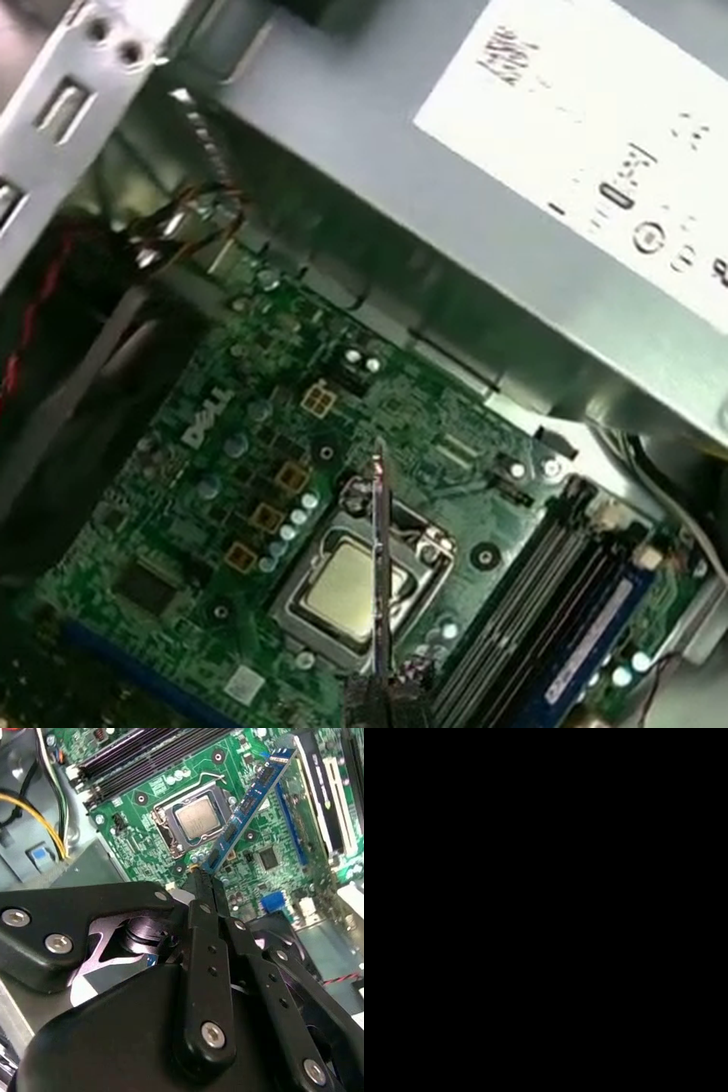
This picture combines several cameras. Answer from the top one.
(1) nearer the camera? the surface at (112,162) or the blue stick near (592,635)
Answer in a sentence.
Solution: The surface at (112,162) is the nearer one.
(2) Give an estimate of the distance between the grey power supply near (573,189) and the blue stick near (592,635). I need it in cm. Answer in a sentence.
Solution: It's about 18.8 centimeters.
(3) In this image, is the surface at (108,0) over 30 centimeters away from the camera? True or false?
Solution: False.
(4) Between the surface at (200,531) and the surface at (428,185), which is further from where the shot was taken? Answer in a sentence.
Solution: My answer is the surface at (200,531).
(5) Of the two, the surface at (413,554) and the surface at (678,19), which one is farther back? Answer in a sentence.
Solution: The surface at (413,554) sits farther back.
